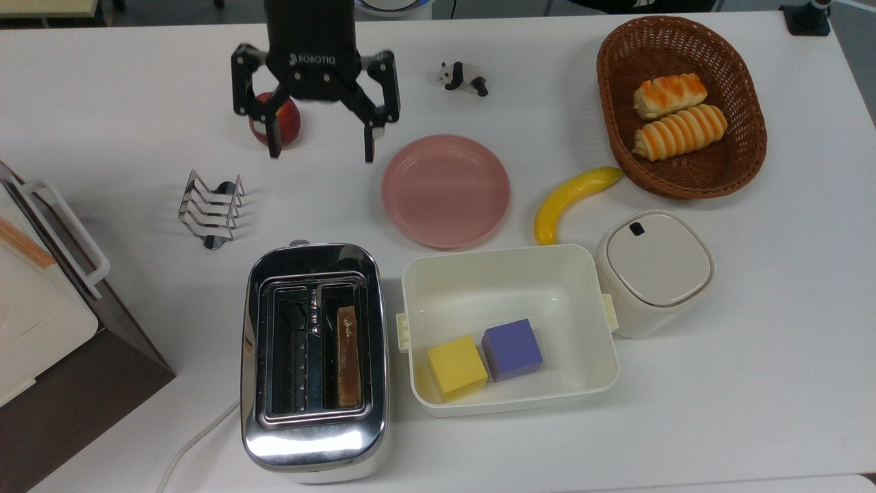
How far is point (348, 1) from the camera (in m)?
0.501
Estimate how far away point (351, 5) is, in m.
0.508
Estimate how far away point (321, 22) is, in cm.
49.3
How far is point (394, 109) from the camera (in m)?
0.561
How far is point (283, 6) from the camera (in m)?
0.484
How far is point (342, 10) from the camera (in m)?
0.499
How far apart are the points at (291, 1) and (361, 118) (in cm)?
12.2
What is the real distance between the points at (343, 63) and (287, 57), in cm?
5.0
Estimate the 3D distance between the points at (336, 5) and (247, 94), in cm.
12.5
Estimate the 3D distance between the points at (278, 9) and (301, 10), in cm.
2.0
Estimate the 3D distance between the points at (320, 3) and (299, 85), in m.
0.088
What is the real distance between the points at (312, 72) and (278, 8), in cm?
6.7
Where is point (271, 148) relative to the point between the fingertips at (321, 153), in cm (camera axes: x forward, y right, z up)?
-1.5, -4.6, 0.3
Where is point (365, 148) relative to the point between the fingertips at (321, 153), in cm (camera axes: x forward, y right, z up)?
-1.7, 4.5, 0.3
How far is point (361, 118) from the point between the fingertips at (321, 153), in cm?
6.4
